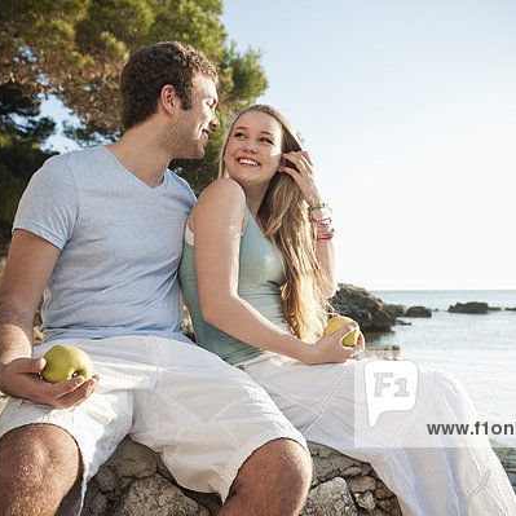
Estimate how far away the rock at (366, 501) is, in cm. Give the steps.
Edge pixels: (354, 500), (375, 500)
Physical size ≈ 8.6 cm
Size in pixels = 375 - 354 = 21 px
Focal length ≈ 570 px
Depth = focal length · physical size / size in pixels = 570 · 8.6 / 21 = 233.4 cm
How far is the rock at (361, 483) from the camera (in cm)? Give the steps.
Edge pixels: (348, 485), (375, 481)
Physical size ≈ 11.1 cm
Size in pixels = √((375 - 348)² + (485 - 481)²) = 27 px
Depth = focal length · physical size / size in pixels = 570 · 11.1 / 27 = 234.3 cm
